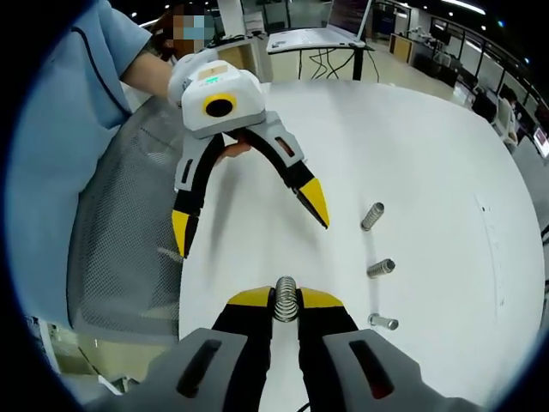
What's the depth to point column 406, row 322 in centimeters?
Roughly 16.1 centimetres from the viewpoint.
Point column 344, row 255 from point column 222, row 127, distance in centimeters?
Somewhere around 20.4 centimetres.
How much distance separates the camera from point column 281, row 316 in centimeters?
I'd estimate 9.4 centimetres.
